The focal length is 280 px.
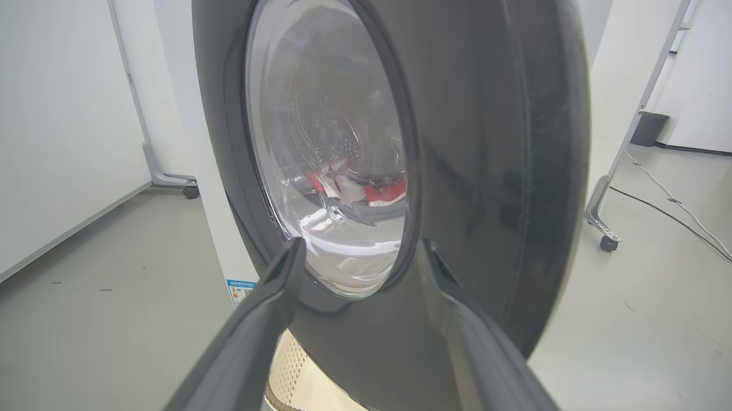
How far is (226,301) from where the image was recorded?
0.697 m

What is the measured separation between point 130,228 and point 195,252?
322 mm

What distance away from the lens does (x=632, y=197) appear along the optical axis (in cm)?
141.3

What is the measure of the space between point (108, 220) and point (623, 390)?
1579 millimetres

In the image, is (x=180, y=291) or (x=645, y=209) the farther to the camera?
(x=645, y=209)

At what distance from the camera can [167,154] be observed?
112.3cm

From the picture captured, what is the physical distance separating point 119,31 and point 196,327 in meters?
1.020

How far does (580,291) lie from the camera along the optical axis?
0.787 metres

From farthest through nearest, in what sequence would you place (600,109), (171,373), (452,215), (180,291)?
(600,109) → (180,291) → (171,373) → (452,215)

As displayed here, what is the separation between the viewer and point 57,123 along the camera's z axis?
0.739 meters

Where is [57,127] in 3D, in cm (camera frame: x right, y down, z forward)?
(-87.6, -26.4, 74.0)

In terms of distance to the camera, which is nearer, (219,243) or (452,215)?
(452,215)

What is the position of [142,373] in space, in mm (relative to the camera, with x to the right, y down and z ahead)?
(-438, 299, 525)

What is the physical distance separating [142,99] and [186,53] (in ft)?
2.934

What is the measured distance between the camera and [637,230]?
1118 mm

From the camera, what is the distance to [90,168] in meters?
0.862

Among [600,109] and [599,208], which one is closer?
[600,109]

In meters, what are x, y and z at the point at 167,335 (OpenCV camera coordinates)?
(-0.440, 0.255, 0.603)

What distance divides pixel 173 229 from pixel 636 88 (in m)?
1.584

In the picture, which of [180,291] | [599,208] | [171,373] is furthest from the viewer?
[599,208]

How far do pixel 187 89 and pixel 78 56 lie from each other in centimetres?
76.0

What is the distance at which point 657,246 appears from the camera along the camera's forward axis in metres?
1.009

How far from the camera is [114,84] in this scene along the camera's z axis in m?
0.907
